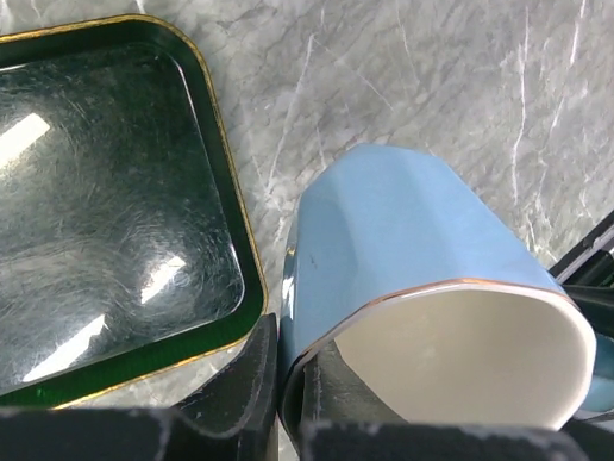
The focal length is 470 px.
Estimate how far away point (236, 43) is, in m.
0.249
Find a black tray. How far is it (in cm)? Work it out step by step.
Position in the image: (100, 267)
Endpoints: (48, 28), (109, 387)
Size in pixels = √((109 − 48)² + (387 − 28)²) = 364 px
Actual size ≈ 18.7 cm
Depth = focal length × actual size ÷ size in pixels = 470 × 18.7 ÷ 364 = 24.1 cm
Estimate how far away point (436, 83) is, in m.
0.298
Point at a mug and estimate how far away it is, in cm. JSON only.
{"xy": [462, 362], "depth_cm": 16.1}
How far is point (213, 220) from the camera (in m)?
0.276
